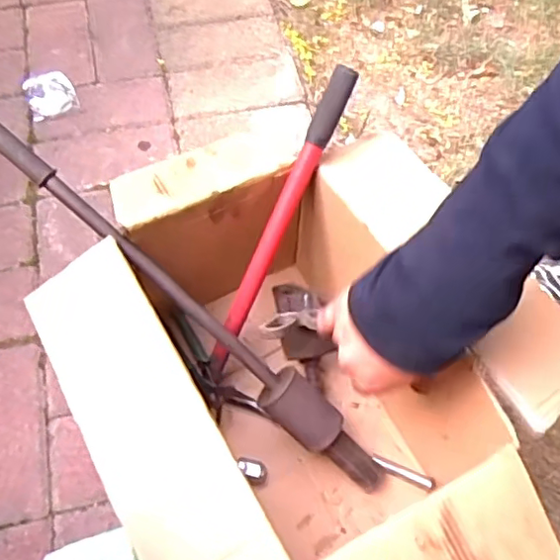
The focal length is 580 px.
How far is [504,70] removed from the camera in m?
0.903

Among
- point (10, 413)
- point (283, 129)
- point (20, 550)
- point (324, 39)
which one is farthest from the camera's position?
point (324, 39)

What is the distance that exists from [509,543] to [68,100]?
0.773 m

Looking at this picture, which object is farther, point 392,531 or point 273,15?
point 273,15

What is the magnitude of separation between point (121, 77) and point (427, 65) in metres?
0.477

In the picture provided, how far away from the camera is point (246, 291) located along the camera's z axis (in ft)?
1.924

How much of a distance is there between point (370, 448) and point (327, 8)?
73.9cm

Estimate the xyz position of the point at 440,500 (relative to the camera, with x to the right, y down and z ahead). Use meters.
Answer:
(0.114, 0.156, 0.414)

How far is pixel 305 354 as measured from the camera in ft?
1.970

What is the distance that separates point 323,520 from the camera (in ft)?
1.929

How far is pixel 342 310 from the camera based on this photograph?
46.2cm

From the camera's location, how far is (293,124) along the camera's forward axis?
85.4 centimetres

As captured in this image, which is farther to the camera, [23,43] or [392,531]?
[23,43]

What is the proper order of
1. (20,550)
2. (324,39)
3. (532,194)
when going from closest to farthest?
(532,194) < (20,550) < (324,39)

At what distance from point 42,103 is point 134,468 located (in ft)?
1.998

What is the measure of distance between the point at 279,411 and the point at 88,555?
22.7cm

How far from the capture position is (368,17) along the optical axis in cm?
97.6

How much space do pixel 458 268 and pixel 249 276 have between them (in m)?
0.260

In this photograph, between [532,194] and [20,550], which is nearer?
[532,194]

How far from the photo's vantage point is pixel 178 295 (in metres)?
0.541

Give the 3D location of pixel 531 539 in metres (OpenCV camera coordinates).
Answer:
(0.180, 0.185, 0.416)

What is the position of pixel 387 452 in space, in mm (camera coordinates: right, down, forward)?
(116, 186, 629)

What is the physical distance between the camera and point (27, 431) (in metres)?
0.629
